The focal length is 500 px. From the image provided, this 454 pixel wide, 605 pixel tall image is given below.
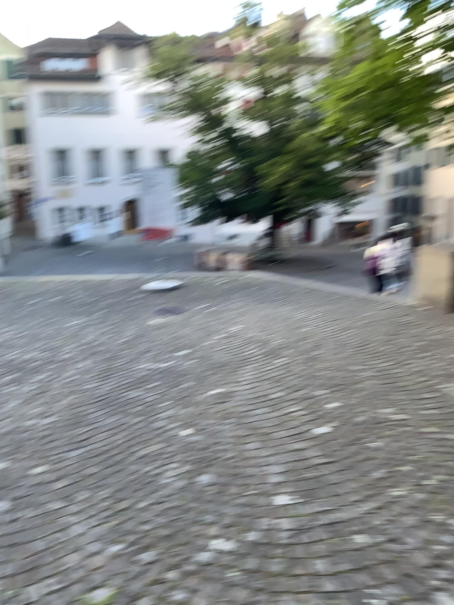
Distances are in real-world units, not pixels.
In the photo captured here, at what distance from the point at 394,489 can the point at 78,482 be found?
62.4 inches

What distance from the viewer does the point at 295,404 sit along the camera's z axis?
11.9ft

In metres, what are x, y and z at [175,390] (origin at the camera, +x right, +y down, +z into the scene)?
(-0.41, 0.75, 4.01)

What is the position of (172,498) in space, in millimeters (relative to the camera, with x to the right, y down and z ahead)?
(-254, 963, 2379)

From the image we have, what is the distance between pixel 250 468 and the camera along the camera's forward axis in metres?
2.67

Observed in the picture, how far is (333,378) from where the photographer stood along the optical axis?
13.8ft

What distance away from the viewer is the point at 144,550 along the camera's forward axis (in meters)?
1.99

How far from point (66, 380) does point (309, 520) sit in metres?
2.81

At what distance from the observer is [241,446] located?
295 cm

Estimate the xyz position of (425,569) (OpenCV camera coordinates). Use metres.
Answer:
(0.74, 1.01, 1.85)

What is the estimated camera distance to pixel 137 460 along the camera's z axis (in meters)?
2.81

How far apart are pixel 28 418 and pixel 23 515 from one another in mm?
1315

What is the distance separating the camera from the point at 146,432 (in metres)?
3.20

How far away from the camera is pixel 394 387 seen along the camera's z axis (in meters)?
3.93

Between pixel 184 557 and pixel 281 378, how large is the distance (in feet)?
7.90

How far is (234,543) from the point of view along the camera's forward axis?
202 cm

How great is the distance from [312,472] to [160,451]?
0.88m
